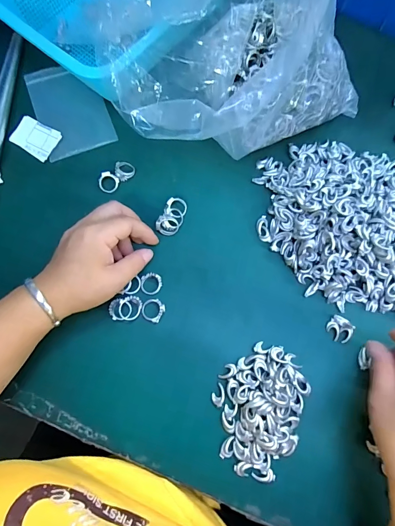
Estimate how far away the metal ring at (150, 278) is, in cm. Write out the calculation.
Edges: (151, 272), (151, 295)
Real span ≈ 2.4 cm
Span in the image = 295 - 272 = 23 px
Focal length ≈ 330 px
Distance = focal length · real span / span in the image = 330 · 2.4 / 23 = 34.4 cm
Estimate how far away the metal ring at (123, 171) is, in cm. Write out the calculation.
Edges: (114, 171), (135, 171)
Real span ≈ 2.4 cm
Span in the image = 135 - 114 = 21 px
Distance = focal length · real span / span in the image = 330 · 2.4 / 21 = 37.7 cm
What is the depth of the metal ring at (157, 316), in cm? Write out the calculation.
Edges: (153, 298), (153, 323)
Real span ≈ 2.5 cm
Span in the image = 323 - 298 = 25 px
Distance = focal length · real span / span in the image = 330 · 2.5 / 25 = 33.0 cm
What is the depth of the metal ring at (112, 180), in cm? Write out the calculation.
Edges: (108, 171), (108, 194)
Real span ≈ 2.5 cm
Span in the image = 194 - 171 = 23 px
Distance = focal length · real span / span in the image = 330 · 2.5 / 23 = 35.9 cm
